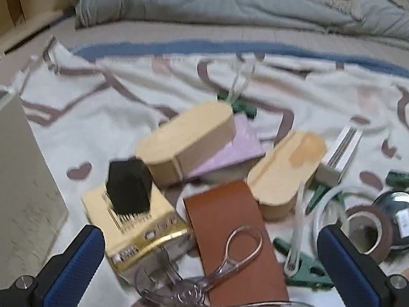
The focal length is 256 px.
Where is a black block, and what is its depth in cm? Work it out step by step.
Pixel: (128, 188)
Opposite edges: (124, 159), (135, 216)
Span in pixels = √((135 − 124)² + (216 − 159)²) = 58 px
True span ≈ 3.8 cm
Distance from the camera = focal length × true span ÷ span in pixels = 256 × 3.8 ÷ 58 = 16.8 cm
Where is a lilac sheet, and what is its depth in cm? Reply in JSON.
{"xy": [232, 149], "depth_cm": 20.7}
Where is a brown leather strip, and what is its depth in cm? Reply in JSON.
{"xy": [236, 244], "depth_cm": 14.6}
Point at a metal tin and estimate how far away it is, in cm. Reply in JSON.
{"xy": [400, 215], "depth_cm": 14.1}
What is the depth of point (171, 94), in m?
0.282
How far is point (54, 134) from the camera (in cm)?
25.0
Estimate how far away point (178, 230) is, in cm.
15.0
